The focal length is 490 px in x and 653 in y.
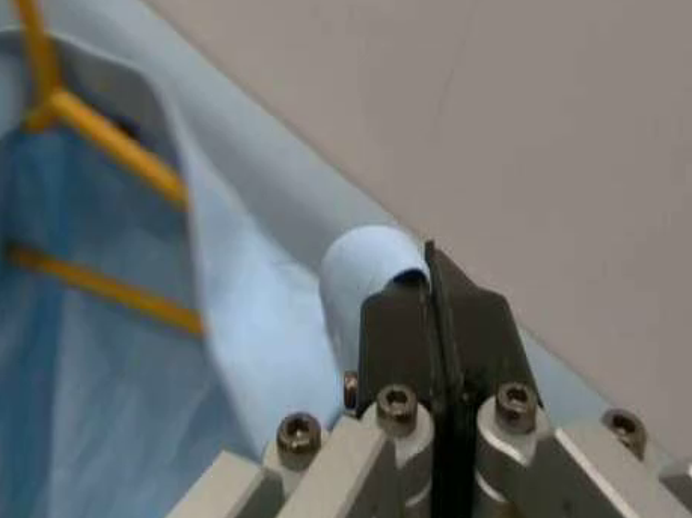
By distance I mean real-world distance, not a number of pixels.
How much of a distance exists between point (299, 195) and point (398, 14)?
26.7 centimetres

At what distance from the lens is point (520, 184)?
634 mm

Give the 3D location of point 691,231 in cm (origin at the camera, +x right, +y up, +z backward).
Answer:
(39.7, 2.4, -53.5)

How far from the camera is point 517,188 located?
2.090 feet

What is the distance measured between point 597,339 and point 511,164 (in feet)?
0.664

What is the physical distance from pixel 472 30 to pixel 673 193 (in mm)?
292

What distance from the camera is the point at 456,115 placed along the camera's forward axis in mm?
674

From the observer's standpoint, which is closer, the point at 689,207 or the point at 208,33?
the point at 689,207

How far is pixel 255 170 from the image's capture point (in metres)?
0.861

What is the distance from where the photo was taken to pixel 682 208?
538mm

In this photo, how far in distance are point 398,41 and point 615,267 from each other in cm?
37.6

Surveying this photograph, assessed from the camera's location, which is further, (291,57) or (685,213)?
(291,57)

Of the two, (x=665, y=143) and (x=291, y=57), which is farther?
(x=291, y=57)

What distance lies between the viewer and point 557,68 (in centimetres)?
59.9

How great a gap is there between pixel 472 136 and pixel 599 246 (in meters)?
0.197

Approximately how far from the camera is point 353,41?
752mm

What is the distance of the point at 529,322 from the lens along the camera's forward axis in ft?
2.120

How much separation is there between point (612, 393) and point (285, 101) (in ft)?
1.955

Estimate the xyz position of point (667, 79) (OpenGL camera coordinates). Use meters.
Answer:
(0.366, 0.154, -0.536)

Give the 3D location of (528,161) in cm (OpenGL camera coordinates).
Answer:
(23.9, 9.5, -62.7)

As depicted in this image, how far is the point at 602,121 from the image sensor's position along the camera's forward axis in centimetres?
57.6
